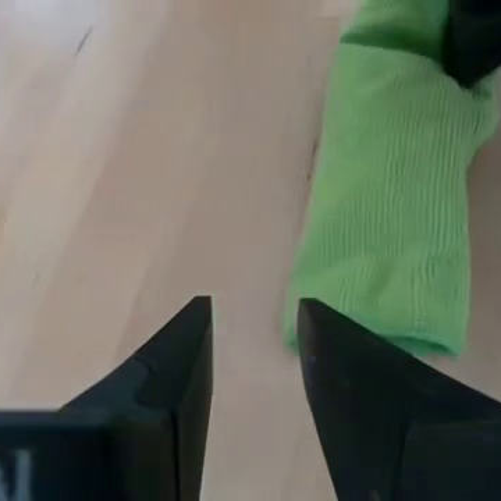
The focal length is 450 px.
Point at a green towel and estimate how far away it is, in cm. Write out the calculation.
Pixel: (382, 265)
Endpoints: (316, 166), (465, 188)
Apparent span = √((465 − 316)² + (188 − 166)²) = 151 px
Actual span ≈ 6.4 cm
Depth = focal length × actual span / apparent span = 450 × 6.4 / 151 = 19.1 cm
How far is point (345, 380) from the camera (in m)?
0.077
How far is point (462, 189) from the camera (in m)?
0.196
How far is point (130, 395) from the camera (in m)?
0.063
